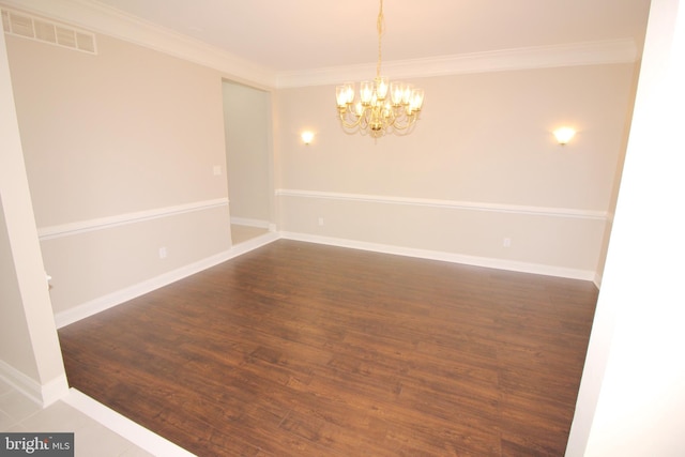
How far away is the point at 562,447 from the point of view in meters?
1.70

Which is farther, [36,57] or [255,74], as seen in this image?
[255,74]

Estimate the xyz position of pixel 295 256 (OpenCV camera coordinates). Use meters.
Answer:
(-0.72, 0.43, 4.79)

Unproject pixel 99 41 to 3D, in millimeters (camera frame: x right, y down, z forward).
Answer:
(-2229, -1714, 2832)

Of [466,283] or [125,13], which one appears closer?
[125,13]

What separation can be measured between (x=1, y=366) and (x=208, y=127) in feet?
9.98

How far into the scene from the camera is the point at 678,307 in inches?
38.5

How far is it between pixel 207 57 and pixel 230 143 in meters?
2.33

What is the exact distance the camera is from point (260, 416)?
1.88 metres

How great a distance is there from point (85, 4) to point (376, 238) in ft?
13.8

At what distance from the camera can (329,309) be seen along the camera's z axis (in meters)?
3.18

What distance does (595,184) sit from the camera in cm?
377

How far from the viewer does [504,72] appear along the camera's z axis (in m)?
3.90

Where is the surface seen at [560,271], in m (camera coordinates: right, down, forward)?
(2.88, 0.57, 4.09)

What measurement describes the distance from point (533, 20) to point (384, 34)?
4.61 feet

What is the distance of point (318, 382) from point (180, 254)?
105 inches

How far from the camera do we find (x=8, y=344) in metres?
1.91

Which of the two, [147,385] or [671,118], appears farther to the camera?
[147,385]

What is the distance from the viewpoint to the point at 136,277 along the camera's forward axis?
3.40 meters

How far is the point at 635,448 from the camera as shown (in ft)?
3.65

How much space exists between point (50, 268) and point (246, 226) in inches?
142

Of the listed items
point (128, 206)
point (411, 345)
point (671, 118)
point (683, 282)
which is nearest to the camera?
point (671, 118)

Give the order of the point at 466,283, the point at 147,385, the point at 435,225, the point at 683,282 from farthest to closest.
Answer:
the point at 435,225
the point at 466,283
the point at 147,385
the point at 683,282
